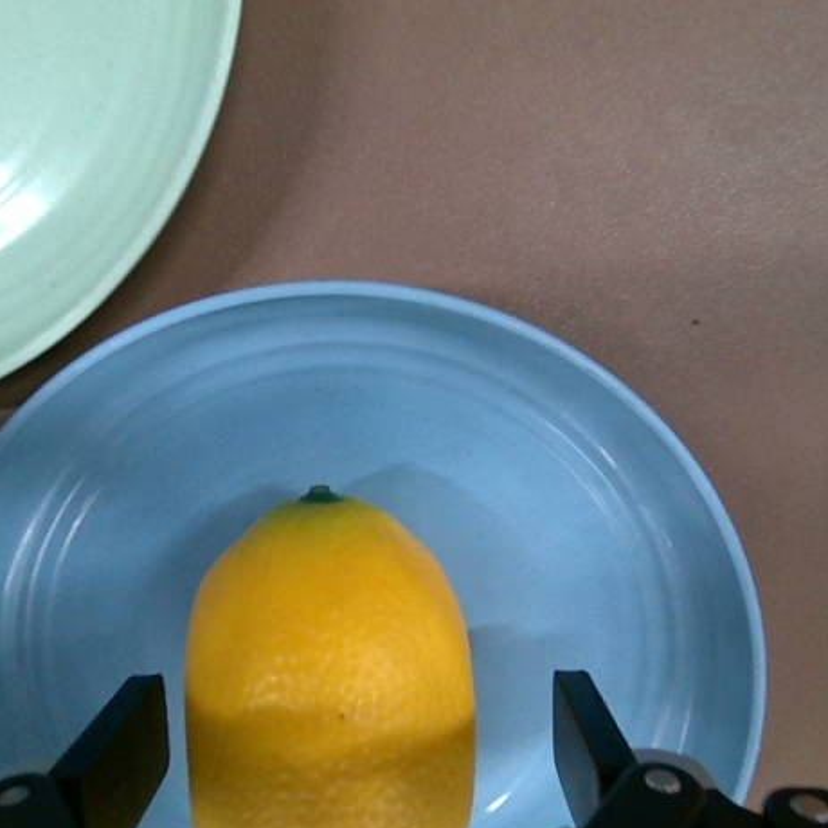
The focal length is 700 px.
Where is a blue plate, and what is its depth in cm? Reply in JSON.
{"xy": [600, 504], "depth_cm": 16.2}
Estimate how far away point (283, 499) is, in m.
0.166
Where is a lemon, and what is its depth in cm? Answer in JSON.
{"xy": [328, 684], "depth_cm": 12.1}
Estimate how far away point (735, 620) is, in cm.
15.9
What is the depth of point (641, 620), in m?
0.169
